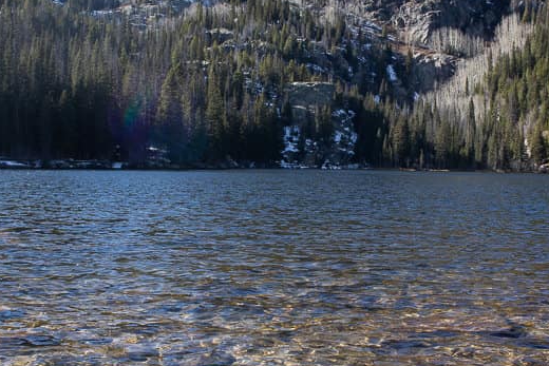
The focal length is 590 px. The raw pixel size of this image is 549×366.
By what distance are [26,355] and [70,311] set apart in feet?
10.9

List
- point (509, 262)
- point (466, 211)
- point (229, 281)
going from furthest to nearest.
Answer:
1. point (466, 211)
2. point (509, 262)
3. point (229, 281)

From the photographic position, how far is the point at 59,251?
2372 cm

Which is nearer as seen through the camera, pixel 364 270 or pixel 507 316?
pixel 507 316

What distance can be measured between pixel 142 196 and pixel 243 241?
29.3m

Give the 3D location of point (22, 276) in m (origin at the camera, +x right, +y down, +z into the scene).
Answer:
(-7.88, 2.99, 18.75)

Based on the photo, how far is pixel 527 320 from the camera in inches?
557

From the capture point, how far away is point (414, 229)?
109 ft

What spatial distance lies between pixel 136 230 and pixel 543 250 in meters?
19.7

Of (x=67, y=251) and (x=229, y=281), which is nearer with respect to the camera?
(x=229, y=281)

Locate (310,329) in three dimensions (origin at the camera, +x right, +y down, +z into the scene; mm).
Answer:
(842, 3382, 13369)

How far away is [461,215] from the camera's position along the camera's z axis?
41586mm

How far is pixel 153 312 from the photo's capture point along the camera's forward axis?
48.0 ft

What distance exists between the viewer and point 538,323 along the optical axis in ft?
45.5

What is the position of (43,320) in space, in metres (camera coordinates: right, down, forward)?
(-5.36, 3.22, 13.83)

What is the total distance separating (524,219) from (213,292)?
28923 millimetres

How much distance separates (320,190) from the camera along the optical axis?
7158cm

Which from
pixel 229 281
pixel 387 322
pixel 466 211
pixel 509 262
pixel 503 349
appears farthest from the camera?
pixel 466 211

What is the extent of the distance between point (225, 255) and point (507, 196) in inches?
1935

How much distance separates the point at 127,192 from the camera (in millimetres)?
60460

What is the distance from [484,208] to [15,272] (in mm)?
38723

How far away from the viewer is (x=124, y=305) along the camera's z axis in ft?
50.3

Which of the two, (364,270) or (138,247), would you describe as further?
(138,247)
